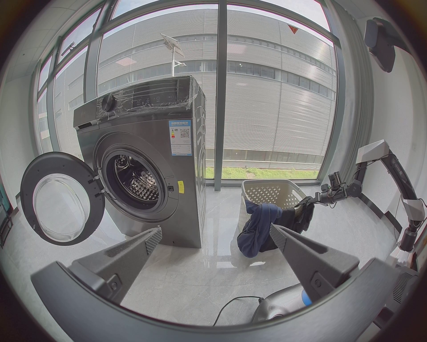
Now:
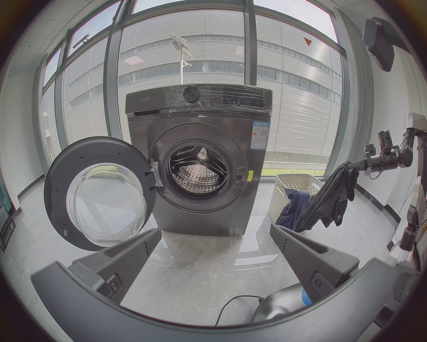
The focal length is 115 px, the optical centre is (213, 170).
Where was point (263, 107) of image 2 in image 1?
[176, 101]
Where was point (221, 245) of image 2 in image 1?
[175, 255]
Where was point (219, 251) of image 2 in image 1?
[171, 262]
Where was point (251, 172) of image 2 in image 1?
[181, 182]
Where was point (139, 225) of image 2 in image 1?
[83, 227]
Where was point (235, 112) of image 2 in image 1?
[146, 114]
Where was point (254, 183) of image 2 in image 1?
[188, 194]
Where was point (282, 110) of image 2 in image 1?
[261, 105]
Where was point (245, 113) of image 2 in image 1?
[157, 113]
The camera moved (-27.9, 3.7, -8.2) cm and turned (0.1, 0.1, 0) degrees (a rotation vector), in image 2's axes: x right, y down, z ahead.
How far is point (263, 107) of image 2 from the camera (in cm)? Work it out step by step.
Match in image 1: (176, 101)
Lens distortion: too large to triangulate
Depth by eye ≈ 35.9 cm
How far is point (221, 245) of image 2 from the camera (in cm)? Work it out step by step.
Match in image 1: (175, 255)
Lens distortion: too large to triangulate
Depth by eye ≈ 65.8 cm
